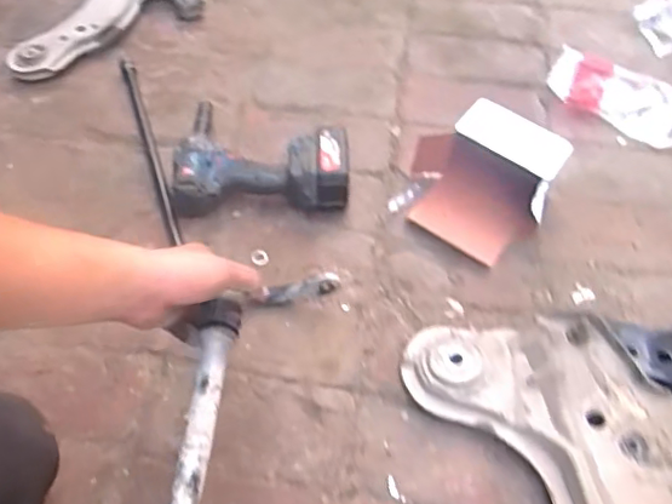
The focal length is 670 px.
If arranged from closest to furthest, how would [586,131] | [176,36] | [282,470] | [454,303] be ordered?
[282,470] < [454,303] < [586,131] < [176,36]

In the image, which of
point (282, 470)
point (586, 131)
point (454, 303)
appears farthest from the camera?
point (586, 131)

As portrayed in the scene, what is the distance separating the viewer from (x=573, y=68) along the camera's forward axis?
42.83 inches

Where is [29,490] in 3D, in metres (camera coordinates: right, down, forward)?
(-0.283, 0.220, 0.609)

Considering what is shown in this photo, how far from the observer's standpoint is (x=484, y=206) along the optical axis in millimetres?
911

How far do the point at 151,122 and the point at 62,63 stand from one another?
8.49 inches

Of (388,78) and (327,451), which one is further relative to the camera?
(388,78)

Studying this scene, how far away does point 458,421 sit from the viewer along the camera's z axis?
758 mm

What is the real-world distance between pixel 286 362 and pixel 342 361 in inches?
2.62

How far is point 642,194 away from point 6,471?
0.879 meters

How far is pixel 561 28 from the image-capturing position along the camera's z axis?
1.174m

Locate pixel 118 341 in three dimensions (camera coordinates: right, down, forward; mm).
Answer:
(-267, 109, 812)

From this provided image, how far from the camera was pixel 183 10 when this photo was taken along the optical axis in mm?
1204

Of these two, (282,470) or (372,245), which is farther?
(372,245)

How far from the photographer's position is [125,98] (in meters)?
1.086

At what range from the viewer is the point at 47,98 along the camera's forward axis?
109.6 cm

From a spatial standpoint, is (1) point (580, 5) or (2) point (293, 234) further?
(1) point (580, 5)

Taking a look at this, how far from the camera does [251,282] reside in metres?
0.577

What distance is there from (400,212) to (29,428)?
0.550 meters

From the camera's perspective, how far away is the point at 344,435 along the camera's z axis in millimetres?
753

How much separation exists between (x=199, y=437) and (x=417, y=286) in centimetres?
42.5

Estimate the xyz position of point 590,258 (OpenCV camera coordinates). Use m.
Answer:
(0.338, 0.009, 0.919)

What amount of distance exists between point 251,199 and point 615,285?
499 millimetres
